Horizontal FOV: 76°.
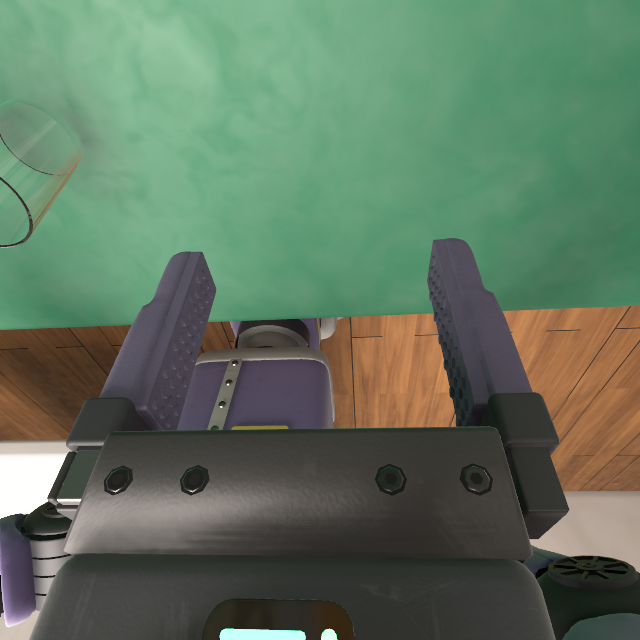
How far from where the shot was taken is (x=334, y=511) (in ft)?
0.202

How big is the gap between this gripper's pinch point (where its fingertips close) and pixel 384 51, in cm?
21.0

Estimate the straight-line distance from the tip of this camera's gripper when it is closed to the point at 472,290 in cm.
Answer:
4.8

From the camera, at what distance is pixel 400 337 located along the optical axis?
1695 mm

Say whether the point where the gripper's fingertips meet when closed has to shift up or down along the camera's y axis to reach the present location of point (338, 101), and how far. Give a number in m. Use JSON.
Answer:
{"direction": "up", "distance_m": 0.136}

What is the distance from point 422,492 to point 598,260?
0.415 metres

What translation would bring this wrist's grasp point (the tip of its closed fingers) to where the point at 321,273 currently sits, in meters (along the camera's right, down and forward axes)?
(0.002, -0.029, 0.278)

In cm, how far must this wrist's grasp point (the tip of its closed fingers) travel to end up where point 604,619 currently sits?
17.4

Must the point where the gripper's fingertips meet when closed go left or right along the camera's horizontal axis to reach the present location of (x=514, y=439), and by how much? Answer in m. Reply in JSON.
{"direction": "right", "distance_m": 0.037}

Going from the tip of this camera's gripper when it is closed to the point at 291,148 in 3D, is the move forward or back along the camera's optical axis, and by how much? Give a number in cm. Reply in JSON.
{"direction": "forward", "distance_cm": 18.4}

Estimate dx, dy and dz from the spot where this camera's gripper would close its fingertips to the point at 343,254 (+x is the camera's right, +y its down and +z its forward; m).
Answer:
(0.023, -0.045, 0.259)

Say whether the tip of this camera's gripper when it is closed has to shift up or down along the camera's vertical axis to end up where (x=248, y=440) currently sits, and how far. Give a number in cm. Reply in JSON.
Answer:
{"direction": "down", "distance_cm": 3.8}

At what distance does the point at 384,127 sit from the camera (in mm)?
300

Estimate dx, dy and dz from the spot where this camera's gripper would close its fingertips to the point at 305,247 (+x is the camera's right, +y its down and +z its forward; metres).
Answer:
(-0.013, -0.051, 0.254)

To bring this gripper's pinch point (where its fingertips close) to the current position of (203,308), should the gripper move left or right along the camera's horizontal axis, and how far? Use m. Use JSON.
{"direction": "left", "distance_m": 0.035}

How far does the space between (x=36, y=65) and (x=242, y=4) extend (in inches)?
5.81

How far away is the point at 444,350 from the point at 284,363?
1.461 feet

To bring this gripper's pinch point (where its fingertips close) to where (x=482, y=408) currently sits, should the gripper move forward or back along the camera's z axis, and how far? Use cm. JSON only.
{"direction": "back", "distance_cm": 4.4}

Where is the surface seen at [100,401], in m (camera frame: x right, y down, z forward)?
(-0.047, 0.017, 0.087)

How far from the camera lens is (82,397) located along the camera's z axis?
2123mm
